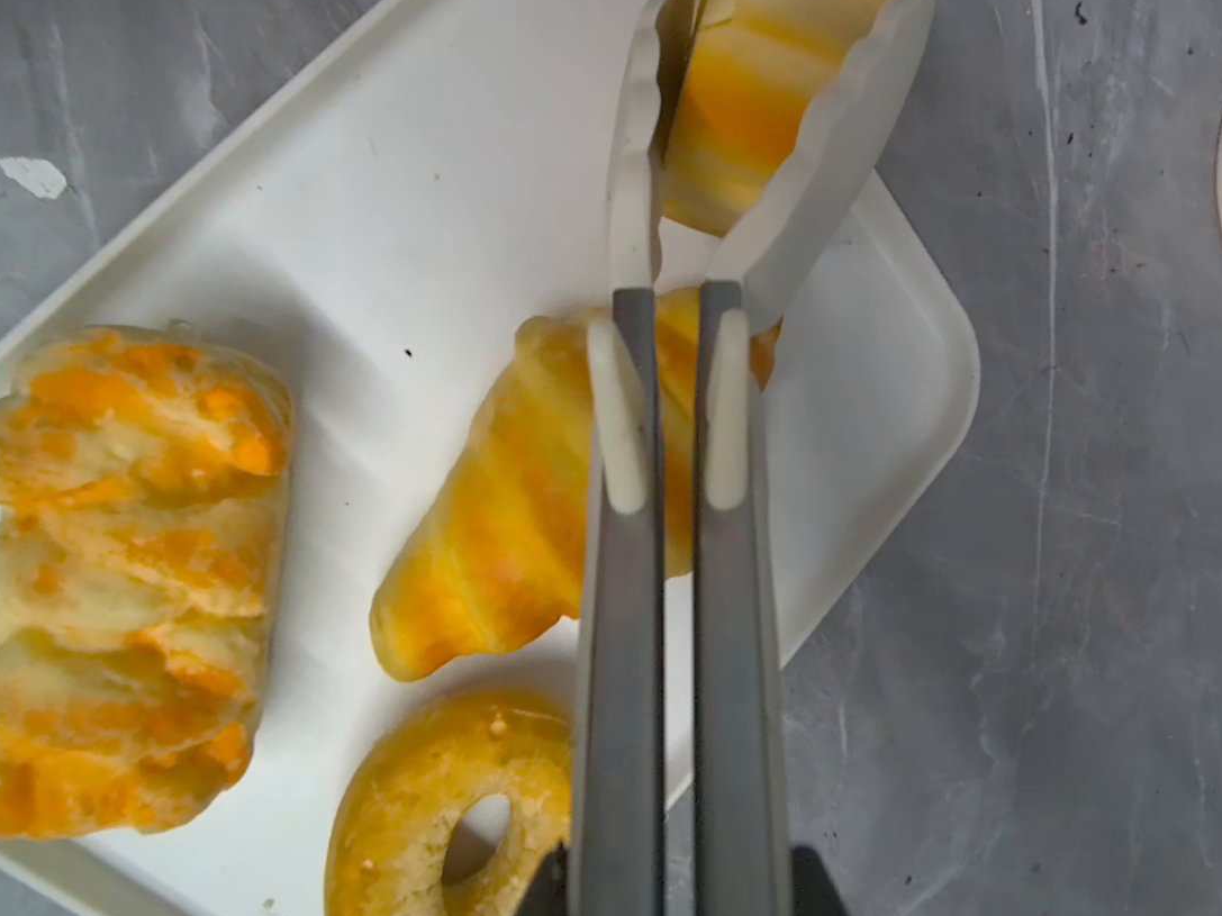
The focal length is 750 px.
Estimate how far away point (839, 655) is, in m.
0.290
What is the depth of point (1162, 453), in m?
0.342
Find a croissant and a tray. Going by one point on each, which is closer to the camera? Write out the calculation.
Croissant: at (133, 447), depth: about 16.3 cm
Tray: at (388, 218), depth: about 21.2 cm
Depths: 16.3 < 21.2
Closer: croissant
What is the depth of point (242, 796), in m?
0.216
